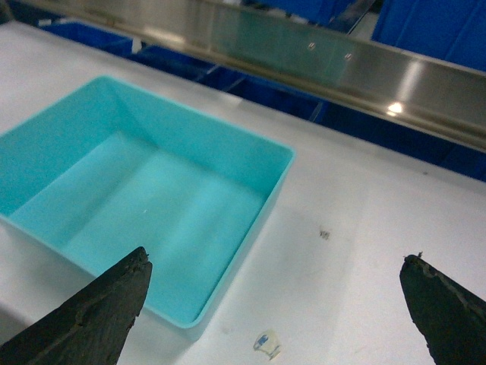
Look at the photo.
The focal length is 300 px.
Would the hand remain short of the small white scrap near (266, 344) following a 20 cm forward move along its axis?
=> No.
